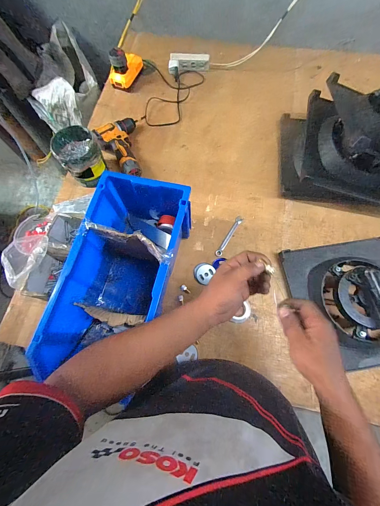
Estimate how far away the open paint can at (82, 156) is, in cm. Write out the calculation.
Opposite edges: (58, 131), (102, 174)
True size across the view ~ 17.9 cm
Apparent size = sqrt((102 - 58)**2 + (174 - 131)**2) = 62 px
Focal length ~ 230 px
Depth = focal length * true size / apparent size = 230 * 17.9 / 62 = 66.4 cm
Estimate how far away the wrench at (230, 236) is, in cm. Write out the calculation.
Opposite edges: (240, 217), (216, 256)
True size across the view ~ 12.9 cm
Apparent size = sqrt((240 - 216)**2 + (256 - 217)**2) = 46 px
Depth = focal length * true size / apparent size = 230 * 12.9 / 46 = 64.5 cm
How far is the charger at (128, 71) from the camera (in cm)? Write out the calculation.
Opposite edges: (120, 48), (120, 90)
True size across the view ~ 14.5 cm
Apparent size = 90 - 48 = 42 px
Depth = focal length * true size / apparent size = 230 * 14.5 / 42 = 79.4 cm
